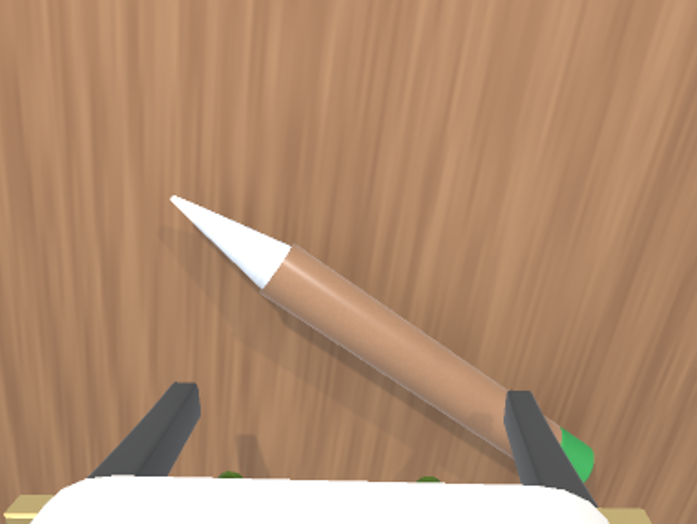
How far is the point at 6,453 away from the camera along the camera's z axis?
7.99 inches

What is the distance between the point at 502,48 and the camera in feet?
0.485

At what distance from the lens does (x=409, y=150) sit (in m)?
0.158

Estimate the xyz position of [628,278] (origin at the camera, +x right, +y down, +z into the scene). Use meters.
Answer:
(0.081, 0.005, 0.164)

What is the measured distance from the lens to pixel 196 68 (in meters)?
0.156

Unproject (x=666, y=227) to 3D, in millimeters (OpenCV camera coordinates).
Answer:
(88, -9, 158)

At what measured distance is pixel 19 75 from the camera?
0.161m

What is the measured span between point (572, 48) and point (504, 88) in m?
0.018

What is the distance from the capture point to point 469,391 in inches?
6.42

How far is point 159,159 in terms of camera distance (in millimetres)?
165

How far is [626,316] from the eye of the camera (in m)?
0.167

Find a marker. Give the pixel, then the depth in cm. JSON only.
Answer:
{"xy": [373, 331], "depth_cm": 15.9}
